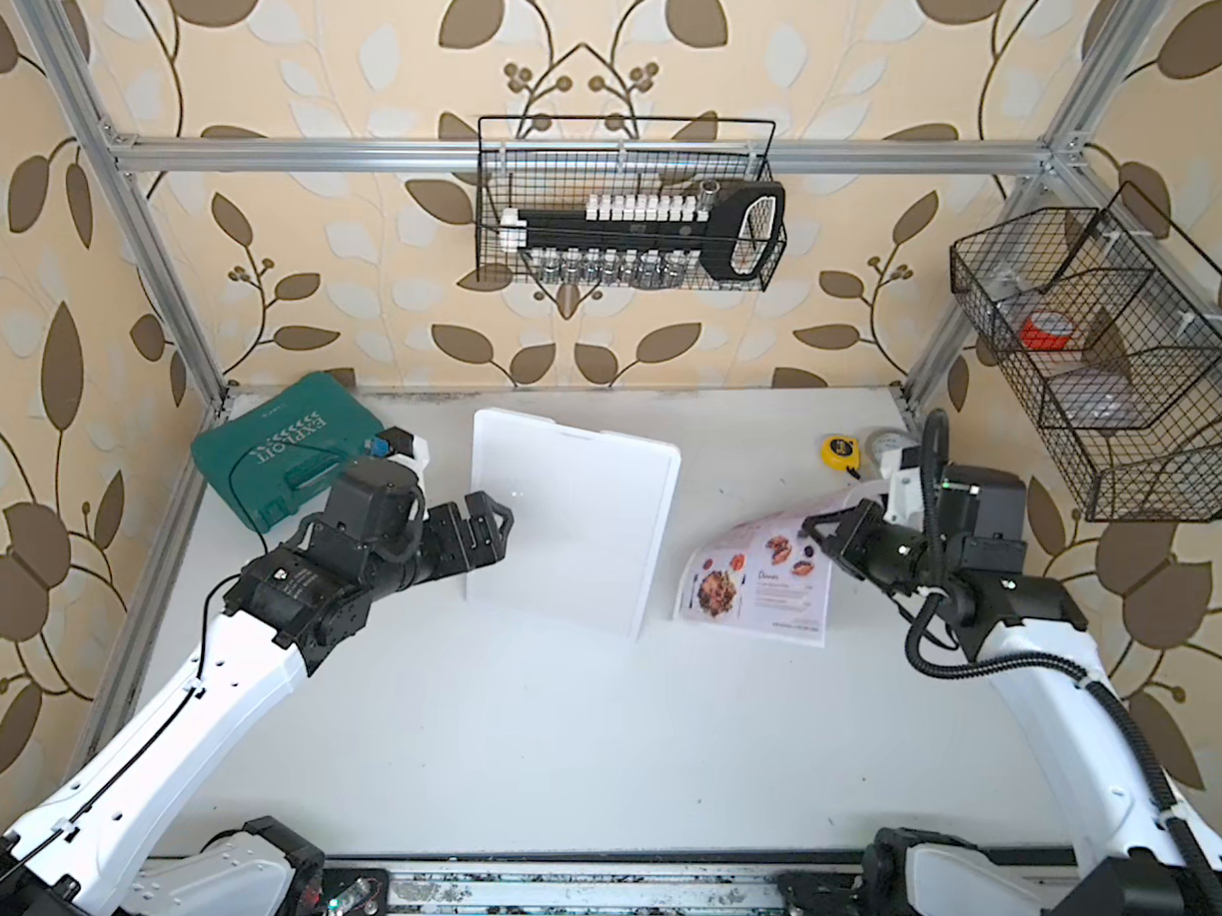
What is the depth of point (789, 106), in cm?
90.1
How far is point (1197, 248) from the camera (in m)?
0.715
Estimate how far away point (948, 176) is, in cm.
97.3
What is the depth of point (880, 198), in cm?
98.5
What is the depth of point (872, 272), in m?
1.090
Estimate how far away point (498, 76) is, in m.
0.878
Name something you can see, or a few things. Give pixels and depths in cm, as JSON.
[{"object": "red lidded container", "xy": [1043, 332], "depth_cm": 82.4}, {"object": "black socket holder set", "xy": [730, 231], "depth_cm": 85.6}, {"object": "aluminium frame crossbar", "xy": [117, 154], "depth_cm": 93.0}, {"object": "clear plastic container", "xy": [1087, 401], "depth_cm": 73.9}]
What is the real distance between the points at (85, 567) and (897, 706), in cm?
101.0
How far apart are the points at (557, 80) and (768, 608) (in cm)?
66.6
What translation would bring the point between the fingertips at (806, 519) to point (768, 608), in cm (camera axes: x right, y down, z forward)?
-4.0, 10.0, 0.6
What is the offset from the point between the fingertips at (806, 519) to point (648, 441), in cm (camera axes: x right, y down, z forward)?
-18.4, -8.6, -4.6
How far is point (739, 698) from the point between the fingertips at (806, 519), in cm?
22.7
